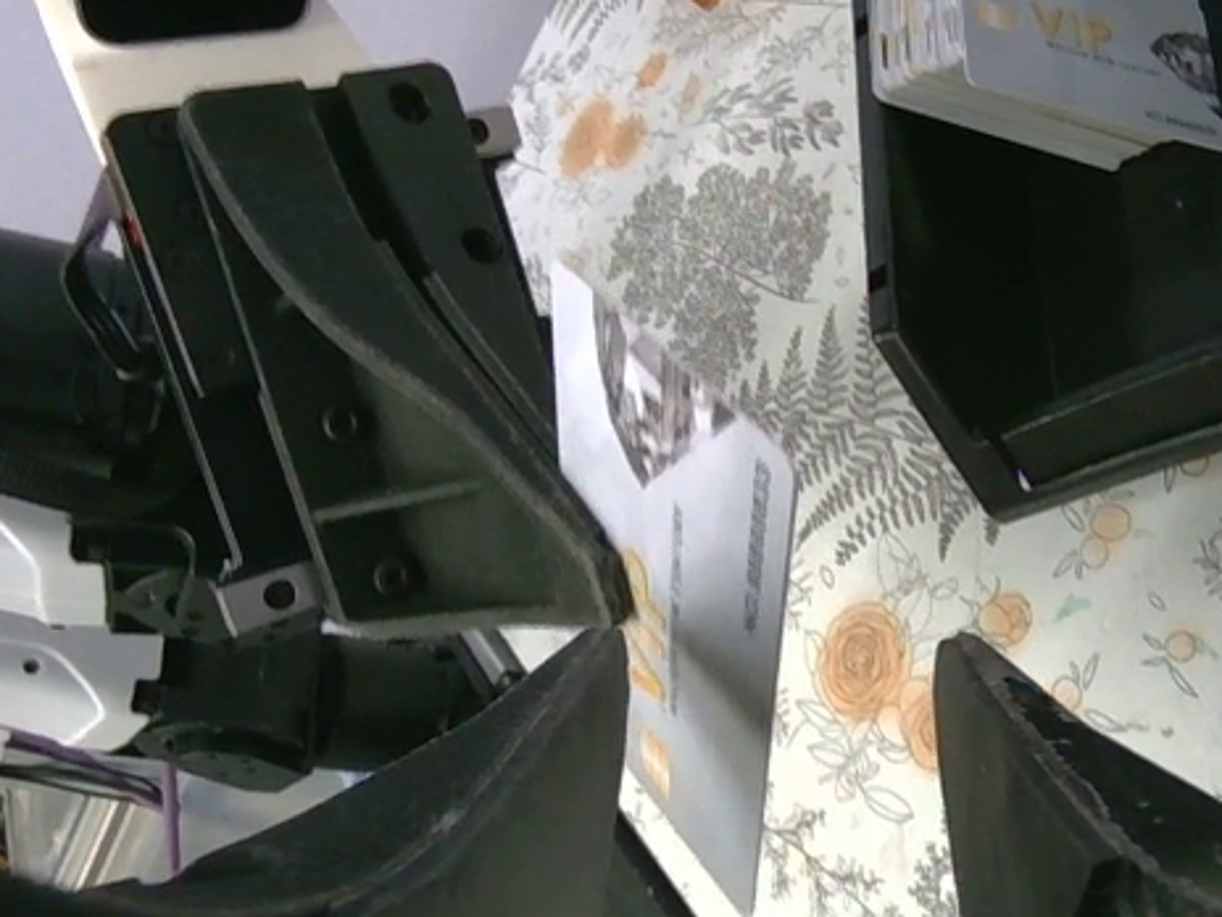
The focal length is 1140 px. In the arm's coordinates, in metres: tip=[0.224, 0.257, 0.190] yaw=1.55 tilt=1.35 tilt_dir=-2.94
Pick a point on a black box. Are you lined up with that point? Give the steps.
Black box: pixel (1149, 312)
Where the gripper would land if it went straight down: (778, 656)
Offset right in the picture ≈ -0.026 m (as if seen from straight overhead; perspective puts the point's pixel right of the landing spot)
Offset up in the picture ≈ 0.142 m
Picture right, in the arm's axes = (cos(yaw), sin(yaw)) = (cos(1.55), sin(1.55)) = (0.021, 1.000)
Picture up, in the arm's axes = (-sin(yaw), cos(yaw)) = (-1.000, 0.021)
Move = offset right × picture right + offset up × picture up = -0.026 × (0.021, 1.000) + 0.142 × (-1.000, 0.021) = (-0.143, -0.023) m
Goal = tip + move = (0.224, 0.257) + (-0.143, -0.023) = (0.081, 0.234) m
Length of the move = √((-0.143)² + (-0.023)²) = 0.145 m
Lined up (within 0.02 m)? 0.145 ≥ 0.02, so no
